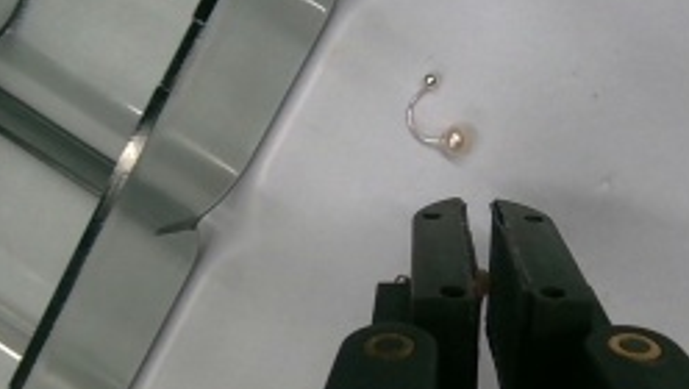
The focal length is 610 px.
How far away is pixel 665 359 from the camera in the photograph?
0.06 m

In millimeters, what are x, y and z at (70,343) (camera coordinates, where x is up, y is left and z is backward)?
(-24, 44, -104)

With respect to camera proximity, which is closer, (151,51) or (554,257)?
(554,257)

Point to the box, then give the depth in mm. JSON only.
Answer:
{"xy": [173, 106], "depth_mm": 89}

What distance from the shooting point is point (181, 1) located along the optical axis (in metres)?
0.13

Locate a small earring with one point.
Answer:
[479, 276]

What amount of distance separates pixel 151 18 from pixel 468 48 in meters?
0.07

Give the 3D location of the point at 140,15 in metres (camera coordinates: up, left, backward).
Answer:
(0.037, 0.042, -0.135)

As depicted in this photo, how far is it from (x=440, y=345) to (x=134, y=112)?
0.09 m

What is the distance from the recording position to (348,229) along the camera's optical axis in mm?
128

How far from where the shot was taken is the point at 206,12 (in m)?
0.08

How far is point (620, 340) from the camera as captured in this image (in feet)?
0.21

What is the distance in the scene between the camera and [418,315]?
0.07 metres

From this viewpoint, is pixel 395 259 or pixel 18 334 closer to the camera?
pixel 395 259

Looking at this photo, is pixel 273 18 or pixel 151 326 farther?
pixel 151 326

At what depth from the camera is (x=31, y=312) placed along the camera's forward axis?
147mm

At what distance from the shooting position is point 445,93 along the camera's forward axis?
0.12 m

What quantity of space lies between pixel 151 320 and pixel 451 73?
0.273ft

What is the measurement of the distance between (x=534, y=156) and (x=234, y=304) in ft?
0.23
